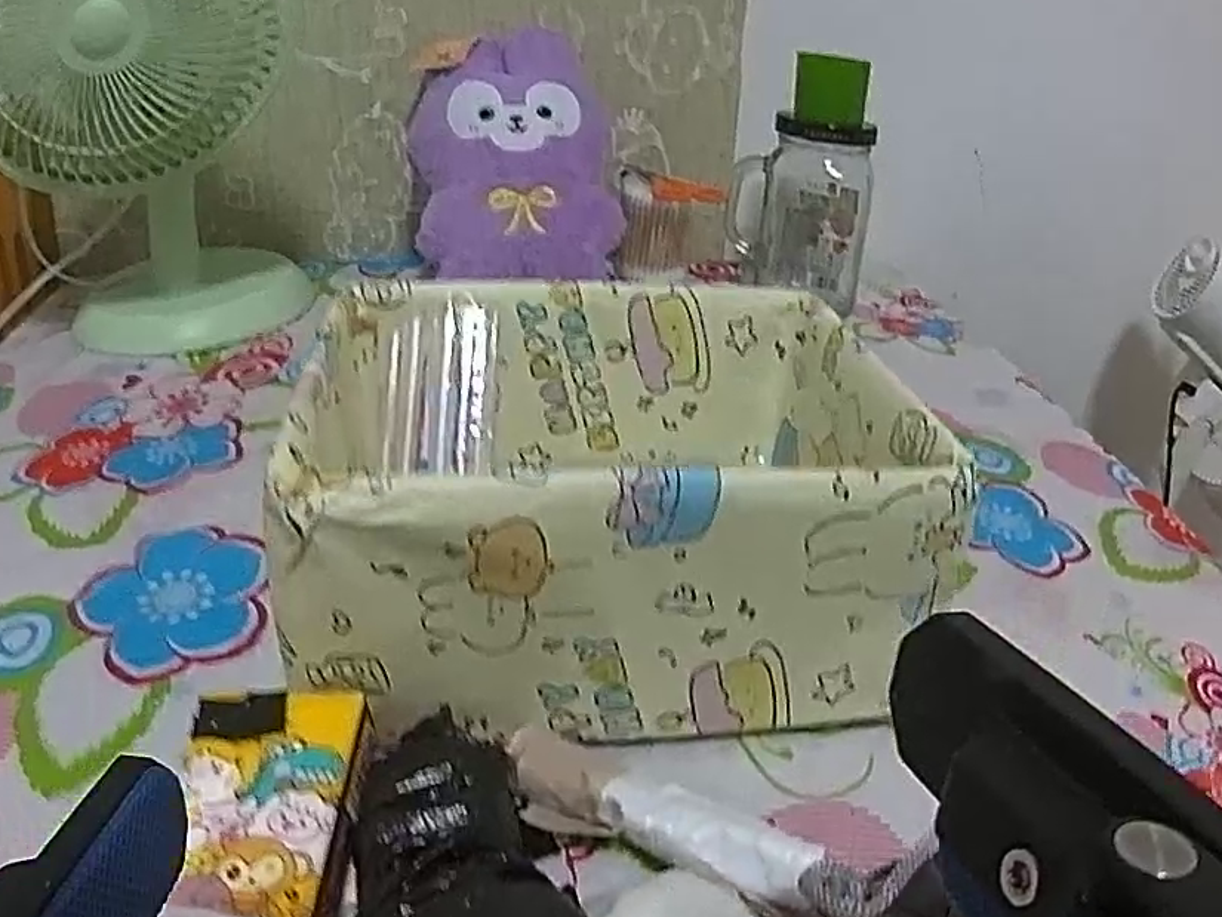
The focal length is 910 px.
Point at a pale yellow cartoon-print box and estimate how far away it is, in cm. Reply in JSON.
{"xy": [624, 612], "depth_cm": 24.3}
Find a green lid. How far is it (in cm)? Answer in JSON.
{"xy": [833, 91], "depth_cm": 54.3}
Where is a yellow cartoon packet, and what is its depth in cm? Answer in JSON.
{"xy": [268, 805], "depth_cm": 21.1}
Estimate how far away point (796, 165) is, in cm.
57.3
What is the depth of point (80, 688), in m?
0.285
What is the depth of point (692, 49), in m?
0.643
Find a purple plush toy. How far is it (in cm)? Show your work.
Location: (520, 168)
Opposite edges: (412, 165), (610, 150)
Span in pixels = sqrt((610 - 412)**2 + (165 - 150)**2) = 199 px
Physical span ~ 13.6 cm
Depth = focal length * physical span / span in pixels = 910 * 13.6 / 199 = 62.2 cm
